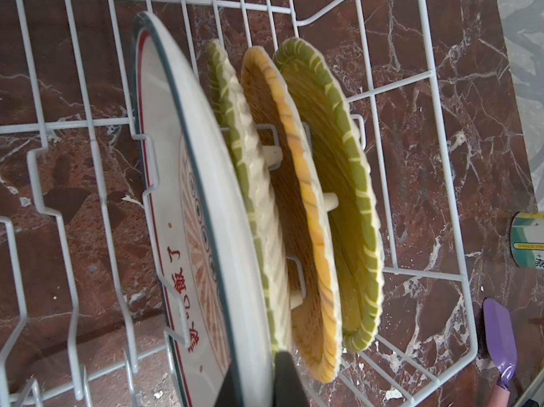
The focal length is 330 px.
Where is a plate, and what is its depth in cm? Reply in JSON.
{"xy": [339, 158], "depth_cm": 14.4}
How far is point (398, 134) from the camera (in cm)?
38.8
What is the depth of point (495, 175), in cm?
48.8
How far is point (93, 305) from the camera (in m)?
0.23
